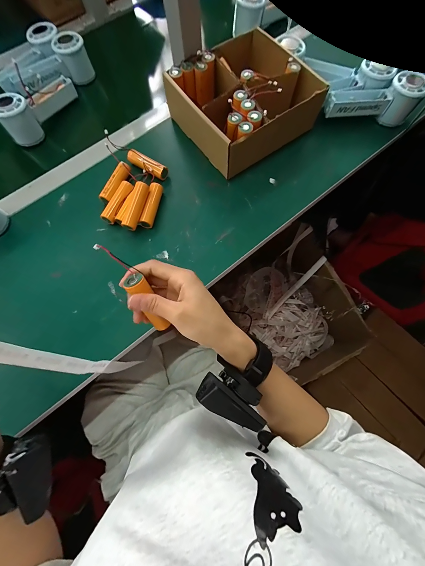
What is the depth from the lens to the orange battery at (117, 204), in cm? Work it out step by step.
Opposite edges: (127, 181), (106, 220)
Actual size across the line of sight: about 7.3 cm
Apparent size = sqrt((127 - 106)^2 + (220 - 181)^2) = 44 px
Focal length: about 230 px
Distance from the camera = focal length * actual size / apparent size = 230 * 7.3 / 44 = 38.2 cm
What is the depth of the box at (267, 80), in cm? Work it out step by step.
Opposite edges: (184, 133), (302, 61)
Actual size across the line of sight: about 23.5 cm
Apparent size = sqrt((302 - 184)^2 + (133 - 61)^2) = 138 px
Distance from the camera = focal length * actual size / apparent size = 230 * 23.5 / 138 = 39.2 cm
